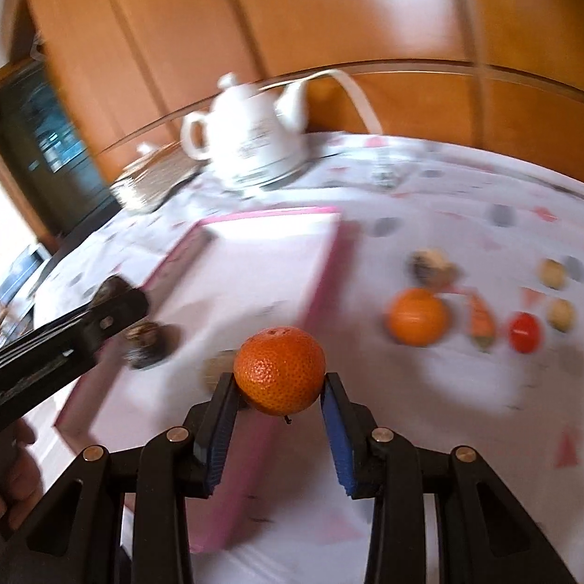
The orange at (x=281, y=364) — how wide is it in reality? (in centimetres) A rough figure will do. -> 4 cm
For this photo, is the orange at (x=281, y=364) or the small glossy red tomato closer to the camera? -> the orange
